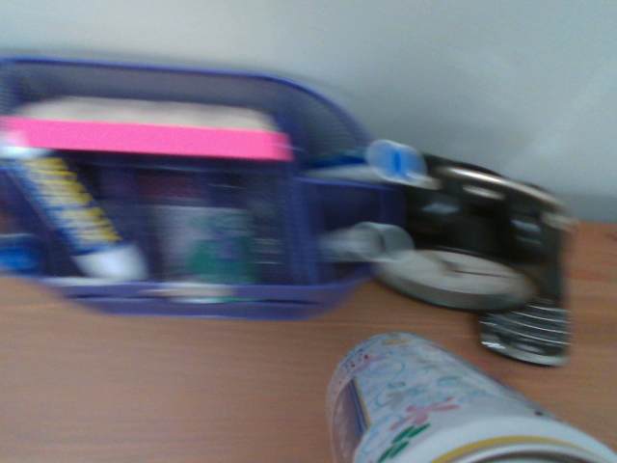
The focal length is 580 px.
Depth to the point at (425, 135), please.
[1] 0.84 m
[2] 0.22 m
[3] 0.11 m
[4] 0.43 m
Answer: [4] 0.43 m
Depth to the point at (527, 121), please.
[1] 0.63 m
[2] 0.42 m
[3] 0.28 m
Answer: [2] 0.42 m
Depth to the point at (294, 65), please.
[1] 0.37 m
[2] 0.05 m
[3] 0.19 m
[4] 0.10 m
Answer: [1] 0.37 m
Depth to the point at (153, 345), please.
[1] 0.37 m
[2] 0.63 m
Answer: [1] 0.37 m
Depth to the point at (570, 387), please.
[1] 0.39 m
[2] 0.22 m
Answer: [1] 0.39 m
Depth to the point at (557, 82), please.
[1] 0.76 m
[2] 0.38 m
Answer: [2] 0.38 m
